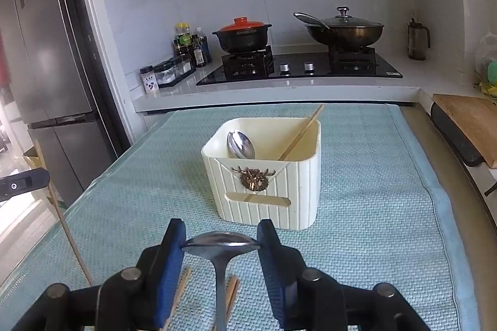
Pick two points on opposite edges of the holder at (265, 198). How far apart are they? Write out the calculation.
True span ~ 15.5 cm
Edge pixels: (207, 173), (320, 173)
Apparent span = 320 - 207 = 113 px
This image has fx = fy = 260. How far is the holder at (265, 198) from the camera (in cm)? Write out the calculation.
Distance from the camera = focal length * true span / apparent span = 260 * 15.5 / 113 = 35.7 cm
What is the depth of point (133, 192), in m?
0.53
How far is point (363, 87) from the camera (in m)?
0.65
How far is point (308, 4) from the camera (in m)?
1.03
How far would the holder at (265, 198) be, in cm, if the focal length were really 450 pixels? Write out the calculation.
Distance from the camera = focal length * true span / apparent span = 450 * 15.5 / 113 = 61.7 cm
